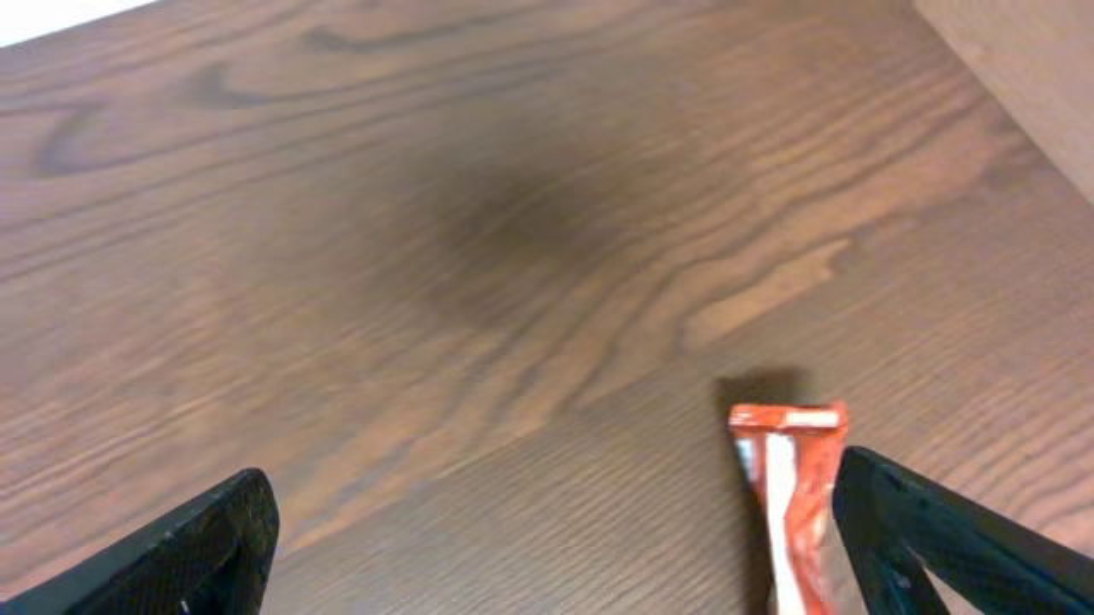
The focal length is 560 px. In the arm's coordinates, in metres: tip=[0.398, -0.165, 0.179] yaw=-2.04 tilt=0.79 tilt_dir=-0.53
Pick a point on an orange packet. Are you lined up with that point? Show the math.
Orange packet: at (788, 436)
Going straight down, the gripper lands at: (522, 510)
Error right in the picture ≈ 0.124 m
Error up in the picture ≈ 0.032 m
Picture right, in the arm's axes = (cos(yaw), sin(yaw)) = (cos(-2.04), sin(-2.04)) = (-0.452, -0.892)
Picture up, in the arm's axes = (-sin(yaw), cos(yaw)) = (0.892, -0.452)
Move = error right · picture right + error up · picture up = 0.124 · (-0.452, -0.892) + 0.032 · (0.892, -0.452) = (-0.028, -0.125) m
Goal = tip + move = (0.398, -0.165) + (-0.028, -0.125) = (0.370, -0.290) m
Distance to move = √((-0.028)² + (-0.125)²) = 0.128 m
Lined up (within 0.02 m)? 0.128 ≥ 0.02, so no
